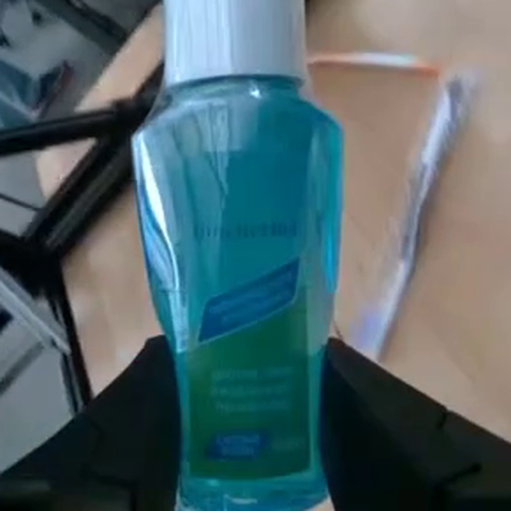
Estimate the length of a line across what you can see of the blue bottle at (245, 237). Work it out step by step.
Real size ≈ 3.2 cm
Edges: (143, 237), (339, 237)
Size in the image = 339 − 143 = 196 px
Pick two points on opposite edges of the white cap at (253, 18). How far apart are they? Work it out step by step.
Real size ≈ 2.3 cm
Edges: (167, 20), (304, 17)
Size in the image = √((304 − 167)² + (20 − 17)²) = 137 px
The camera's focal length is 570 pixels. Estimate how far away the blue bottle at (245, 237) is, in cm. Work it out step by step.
Distance from the camera = focal length × real size ÷ size in the image = 570 × 3.2 ÷ 196 = 9.3 cm
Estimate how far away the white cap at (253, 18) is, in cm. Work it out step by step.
Distance from the camera = focal length × real size ÷ size in the image = 570 × 2.3 ÷ 137 = 9.6 cm
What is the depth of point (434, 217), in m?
0.34
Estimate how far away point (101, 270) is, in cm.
57.4
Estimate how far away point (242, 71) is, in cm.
9.0
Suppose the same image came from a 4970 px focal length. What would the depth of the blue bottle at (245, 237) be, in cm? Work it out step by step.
Distance from the camera = focal length × real size ÷ size in the image = 4970 × 3.2 ÷ 196 = 81.1 cm
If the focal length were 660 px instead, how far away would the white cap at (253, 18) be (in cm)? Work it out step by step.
Distance from the camera = focal length × real size ÷ size in the image = 660 × 2.3 ÷ 137 = 11.1 cm
